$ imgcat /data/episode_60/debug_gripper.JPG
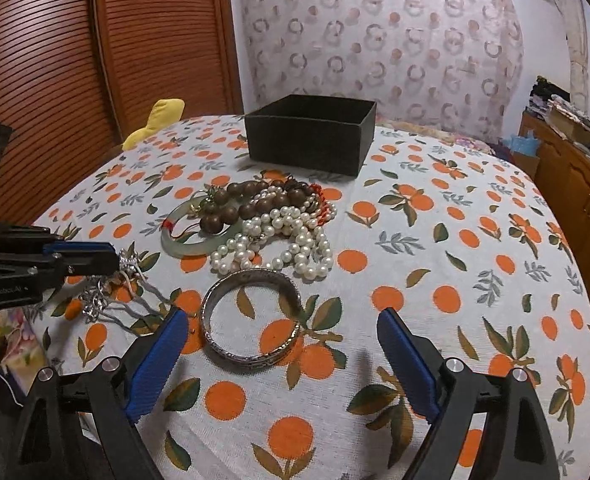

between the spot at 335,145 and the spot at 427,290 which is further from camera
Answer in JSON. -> {"estimate": "spot at 335,145"}
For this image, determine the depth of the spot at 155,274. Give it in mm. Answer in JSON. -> {"estimate_mm": 170}
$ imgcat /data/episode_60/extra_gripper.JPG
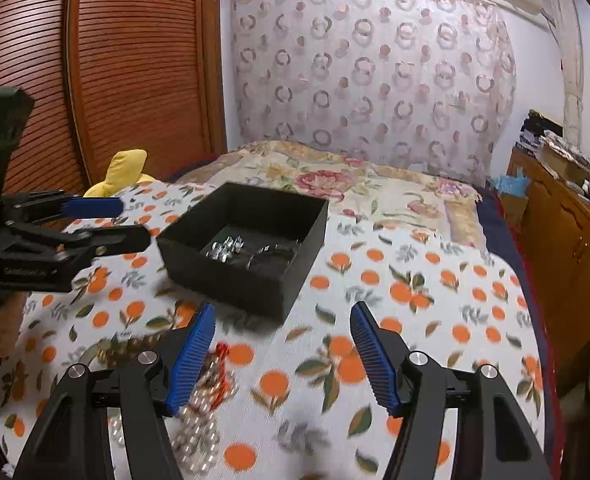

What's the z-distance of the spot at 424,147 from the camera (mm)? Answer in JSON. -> {"estimate_mm": 1743}
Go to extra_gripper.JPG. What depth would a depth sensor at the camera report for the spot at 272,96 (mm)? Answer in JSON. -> {"estimate_mm": 1933}
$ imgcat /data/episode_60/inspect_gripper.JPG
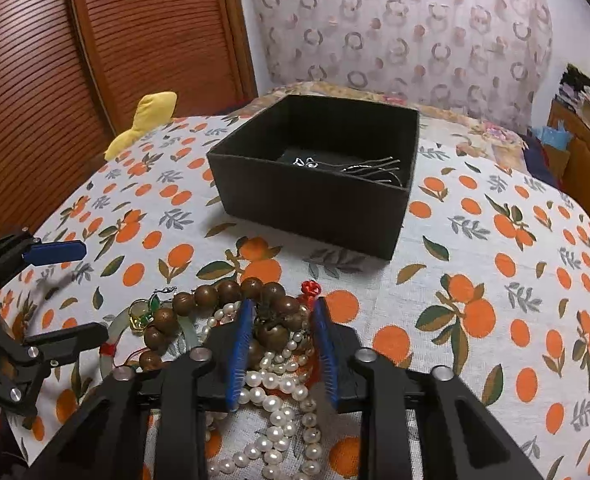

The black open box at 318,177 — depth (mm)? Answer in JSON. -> {"estimate_mm": 133}
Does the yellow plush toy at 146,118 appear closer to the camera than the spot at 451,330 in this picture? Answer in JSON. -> {"estimate": false}
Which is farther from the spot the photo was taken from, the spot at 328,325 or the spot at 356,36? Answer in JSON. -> {"estimate": "spot at 356,36"}
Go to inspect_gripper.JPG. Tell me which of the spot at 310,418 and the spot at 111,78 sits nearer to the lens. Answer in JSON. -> {"estimate": "spot at 310,418"}
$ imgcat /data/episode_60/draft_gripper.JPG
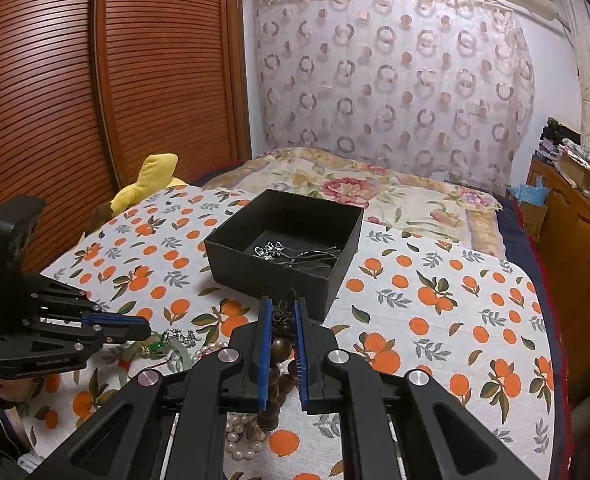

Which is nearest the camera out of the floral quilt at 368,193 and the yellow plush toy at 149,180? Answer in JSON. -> {"estimate": "yellow plush toy"}
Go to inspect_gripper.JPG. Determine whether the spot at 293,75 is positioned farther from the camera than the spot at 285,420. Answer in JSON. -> {"estimate": true}
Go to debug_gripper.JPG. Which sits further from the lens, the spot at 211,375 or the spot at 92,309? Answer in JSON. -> {"estimate": "spot at 92,309"}
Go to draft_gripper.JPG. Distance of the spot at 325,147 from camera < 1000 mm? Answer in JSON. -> {"estimate": false}
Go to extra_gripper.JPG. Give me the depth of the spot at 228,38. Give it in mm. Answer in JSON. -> {"estimate_mm": 1693}
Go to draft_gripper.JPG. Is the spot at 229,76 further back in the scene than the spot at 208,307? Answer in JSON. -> {"estimate": true}
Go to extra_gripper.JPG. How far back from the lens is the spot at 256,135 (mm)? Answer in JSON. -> {"estimate_mm": 2191}
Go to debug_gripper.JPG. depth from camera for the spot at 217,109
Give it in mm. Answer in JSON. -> {"estimate_mm": 1201}
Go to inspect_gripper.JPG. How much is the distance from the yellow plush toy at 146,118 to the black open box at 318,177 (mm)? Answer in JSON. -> {"estimate_mm": 556}
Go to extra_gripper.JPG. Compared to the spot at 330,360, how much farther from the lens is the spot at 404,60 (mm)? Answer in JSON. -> {"estimate_mm": 1252}
